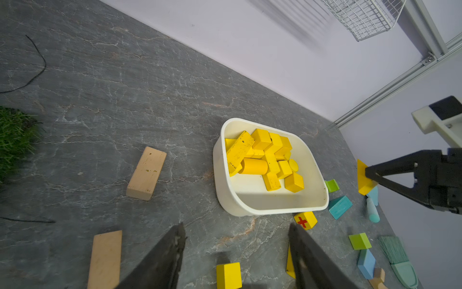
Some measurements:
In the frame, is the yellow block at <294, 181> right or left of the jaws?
right
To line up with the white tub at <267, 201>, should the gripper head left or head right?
right
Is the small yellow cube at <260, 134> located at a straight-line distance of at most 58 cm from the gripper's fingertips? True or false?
true
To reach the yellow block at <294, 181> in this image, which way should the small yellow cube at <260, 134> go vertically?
down
